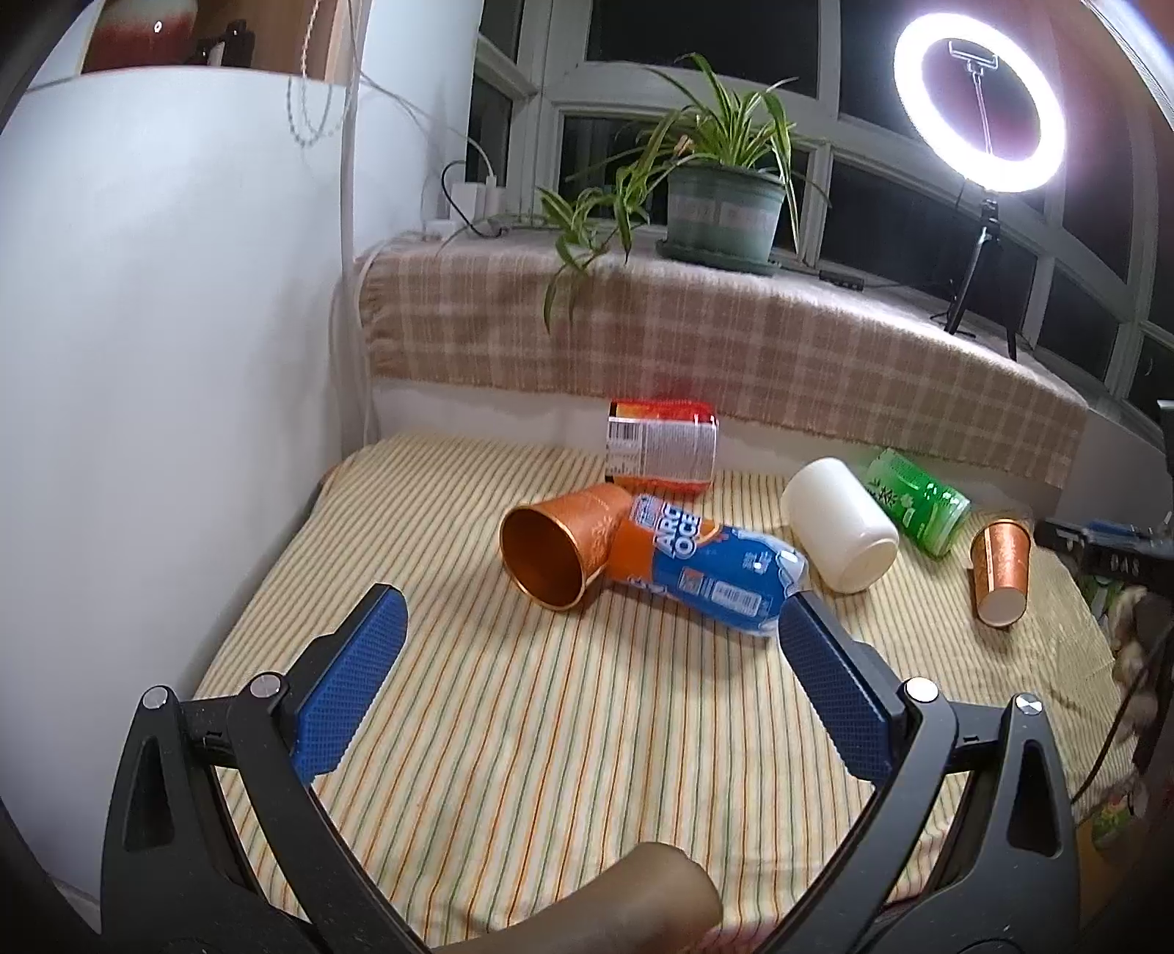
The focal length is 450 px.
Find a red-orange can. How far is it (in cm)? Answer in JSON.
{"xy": [661, 456], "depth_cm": 37.8}
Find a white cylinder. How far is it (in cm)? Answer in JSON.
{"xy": [841, 525], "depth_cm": 29.8}
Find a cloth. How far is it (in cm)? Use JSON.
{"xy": [588, 734], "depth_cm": 21.6}
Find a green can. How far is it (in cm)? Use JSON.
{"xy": [918, 500], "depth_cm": 35.7}
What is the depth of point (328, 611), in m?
0.265
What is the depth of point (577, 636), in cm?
27.5
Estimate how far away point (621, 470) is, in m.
0.388
